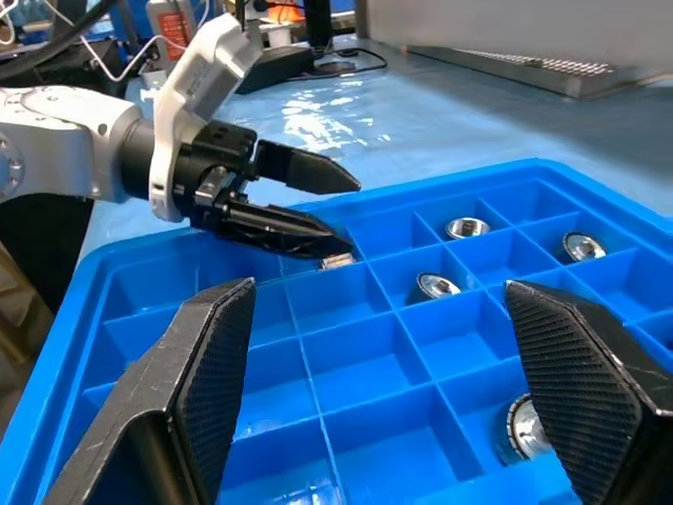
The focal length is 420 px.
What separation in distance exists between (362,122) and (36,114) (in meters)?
0.457

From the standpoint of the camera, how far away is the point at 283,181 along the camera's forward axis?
0.948 feet

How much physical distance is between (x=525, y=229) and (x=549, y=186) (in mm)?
55

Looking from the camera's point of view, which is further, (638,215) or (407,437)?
(638,215)

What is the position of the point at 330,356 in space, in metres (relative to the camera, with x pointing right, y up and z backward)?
(0.002, -0.055, -0.225)

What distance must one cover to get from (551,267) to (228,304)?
0.749ft

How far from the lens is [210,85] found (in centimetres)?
21.7

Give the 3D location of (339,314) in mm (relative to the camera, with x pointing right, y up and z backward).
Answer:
(7, -38, -264)

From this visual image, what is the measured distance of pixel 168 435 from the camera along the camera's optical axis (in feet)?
0.196

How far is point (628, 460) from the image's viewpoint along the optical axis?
0.205ft

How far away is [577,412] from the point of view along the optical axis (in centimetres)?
7.4

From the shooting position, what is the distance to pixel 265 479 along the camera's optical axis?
0.185m

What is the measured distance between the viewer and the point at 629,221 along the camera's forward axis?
250 mm

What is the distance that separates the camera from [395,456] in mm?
187

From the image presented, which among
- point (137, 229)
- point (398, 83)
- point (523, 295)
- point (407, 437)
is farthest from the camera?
point (398, 83)

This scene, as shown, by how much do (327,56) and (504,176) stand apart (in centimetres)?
90.0

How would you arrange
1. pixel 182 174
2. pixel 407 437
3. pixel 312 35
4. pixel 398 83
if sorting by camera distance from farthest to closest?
pixel 312 35 → pixel 398 83 → pixel 182 174 → pixel 407 437

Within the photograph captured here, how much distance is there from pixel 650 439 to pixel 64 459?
0.193m

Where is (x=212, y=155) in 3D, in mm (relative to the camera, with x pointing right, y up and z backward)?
(-66, 58, -239)

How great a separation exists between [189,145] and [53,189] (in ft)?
0.277

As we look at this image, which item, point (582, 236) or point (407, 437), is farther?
point (582, 236)

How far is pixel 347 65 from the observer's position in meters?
0.960

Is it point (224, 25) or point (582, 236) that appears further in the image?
point (582, 236)
